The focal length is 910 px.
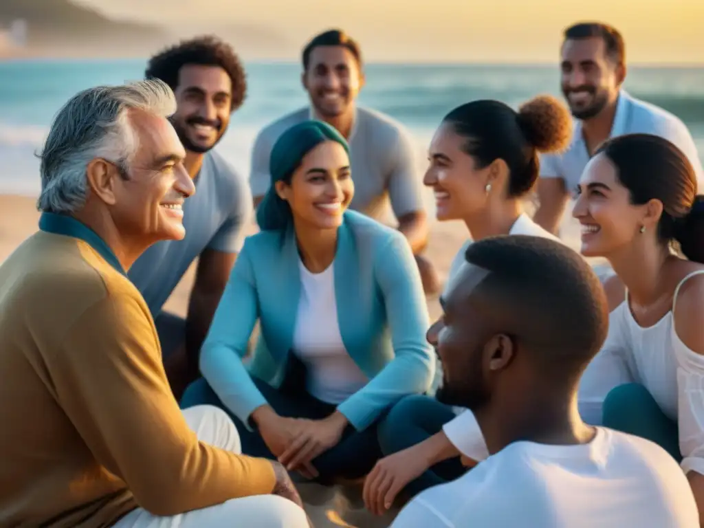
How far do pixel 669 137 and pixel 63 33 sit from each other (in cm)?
1661

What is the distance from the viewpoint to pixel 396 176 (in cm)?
457

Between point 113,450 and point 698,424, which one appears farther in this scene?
point 698,424

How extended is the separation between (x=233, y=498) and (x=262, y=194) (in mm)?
2800

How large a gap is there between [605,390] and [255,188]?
7.87ft

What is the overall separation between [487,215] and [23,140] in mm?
13755

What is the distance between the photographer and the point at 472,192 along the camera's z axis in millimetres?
2900

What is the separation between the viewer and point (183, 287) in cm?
674

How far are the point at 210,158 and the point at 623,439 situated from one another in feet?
8.77

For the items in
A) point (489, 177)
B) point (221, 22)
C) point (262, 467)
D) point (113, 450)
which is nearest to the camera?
point (113, 450)

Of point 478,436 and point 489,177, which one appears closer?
point 478,436

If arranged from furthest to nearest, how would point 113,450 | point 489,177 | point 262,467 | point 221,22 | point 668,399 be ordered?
point 221,22, point 489,177, point 668,399, point 262,467, point 113,450

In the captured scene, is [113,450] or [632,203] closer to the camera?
[113,450]

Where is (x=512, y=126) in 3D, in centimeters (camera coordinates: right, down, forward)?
(51, -44, 289)

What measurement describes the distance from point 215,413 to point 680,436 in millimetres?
1204

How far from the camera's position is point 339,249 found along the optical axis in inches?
120

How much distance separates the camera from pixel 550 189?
450 cm

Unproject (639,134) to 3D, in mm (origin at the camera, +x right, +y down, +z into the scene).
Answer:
(793, -358, 2504)

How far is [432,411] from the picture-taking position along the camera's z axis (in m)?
2.77

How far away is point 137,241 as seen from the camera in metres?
1.97

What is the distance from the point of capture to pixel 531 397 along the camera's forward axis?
1496mm

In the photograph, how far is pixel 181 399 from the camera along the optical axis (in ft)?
11.6

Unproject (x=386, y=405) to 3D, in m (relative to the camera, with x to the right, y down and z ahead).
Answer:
(0.11, 0.45, 2.86)
